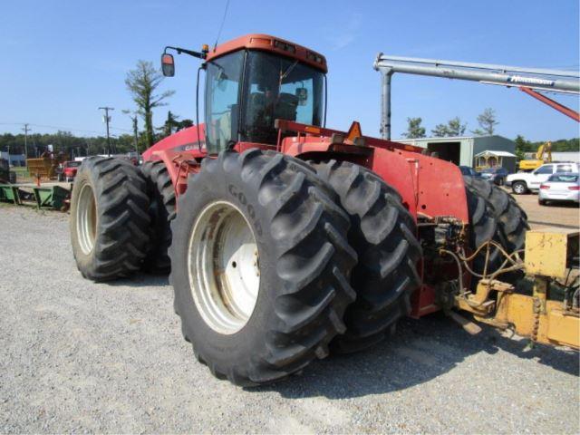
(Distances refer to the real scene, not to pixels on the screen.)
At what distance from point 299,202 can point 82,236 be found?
4.25 m

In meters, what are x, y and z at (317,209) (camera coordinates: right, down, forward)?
(0.16, -0.04, 2.46)

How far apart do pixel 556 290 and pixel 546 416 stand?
8.31 feet

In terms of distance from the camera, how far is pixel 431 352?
10.9ft

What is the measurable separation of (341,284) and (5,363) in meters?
2.56

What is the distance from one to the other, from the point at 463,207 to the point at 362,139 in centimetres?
94

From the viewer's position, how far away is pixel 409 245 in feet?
9.14

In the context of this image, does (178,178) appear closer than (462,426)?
No

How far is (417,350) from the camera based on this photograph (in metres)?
3.39

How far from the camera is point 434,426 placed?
7.88ft

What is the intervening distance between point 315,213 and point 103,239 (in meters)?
3.30

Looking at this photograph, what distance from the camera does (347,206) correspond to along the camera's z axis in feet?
9.38

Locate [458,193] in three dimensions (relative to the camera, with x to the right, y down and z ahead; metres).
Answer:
(1.31, -0.19, 3.40)

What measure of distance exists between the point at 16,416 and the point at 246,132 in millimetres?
3007

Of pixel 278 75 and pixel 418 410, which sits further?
pixel 278 75

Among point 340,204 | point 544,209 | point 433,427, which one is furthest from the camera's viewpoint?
point 544,209

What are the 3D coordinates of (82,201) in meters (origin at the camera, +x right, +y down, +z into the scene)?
(-2.74, -0.21, 5.77)

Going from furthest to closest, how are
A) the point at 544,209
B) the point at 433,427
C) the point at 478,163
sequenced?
the point at 478,163 > the point at 544,209 > the point at 433,427

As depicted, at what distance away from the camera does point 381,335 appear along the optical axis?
295cm

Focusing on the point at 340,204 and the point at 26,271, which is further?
the point at 26,271

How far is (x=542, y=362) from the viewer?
10.4ft

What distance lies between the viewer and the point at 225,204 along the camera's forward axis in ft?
9.98

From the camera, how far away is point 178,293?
3.34m
